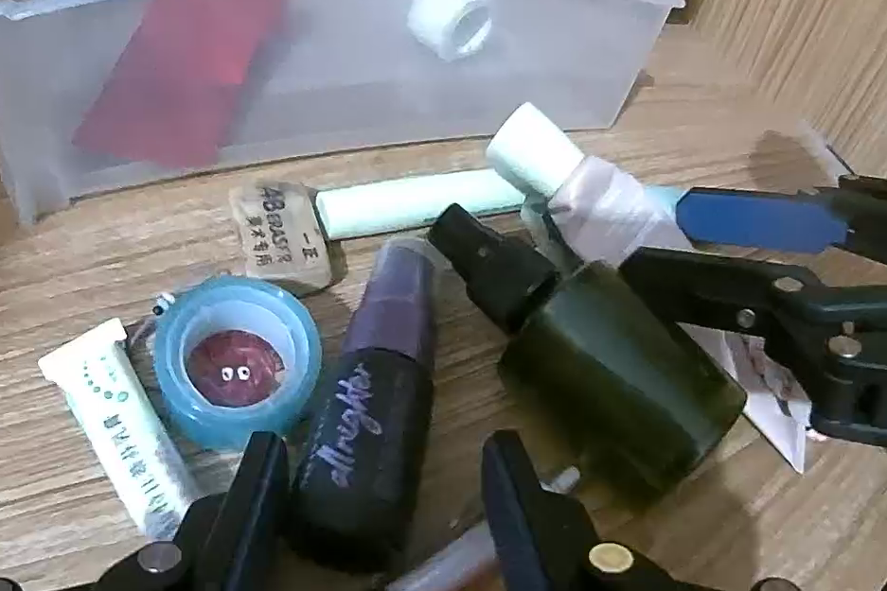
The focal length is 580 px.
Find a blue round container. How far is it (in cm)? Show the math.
Pixel: (226, 302)
Edge pixels: (160, 387), (317, 330)
Size in the image = sqrt((317 - 160)^2 + (387 - 330)^2) = 167 px
True size ≈ 3.8 cm
Distance from the camera = focal length * true size / size in the image = 580 * 3.8 / 167 = 13.2 cm
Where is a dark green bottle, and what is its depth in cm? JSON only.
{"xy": [626, 383], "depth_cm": 12.5}
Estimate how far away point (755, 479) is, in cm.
14.8
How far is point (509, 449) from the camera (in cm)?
10.5
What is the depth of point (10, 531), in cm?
11.0
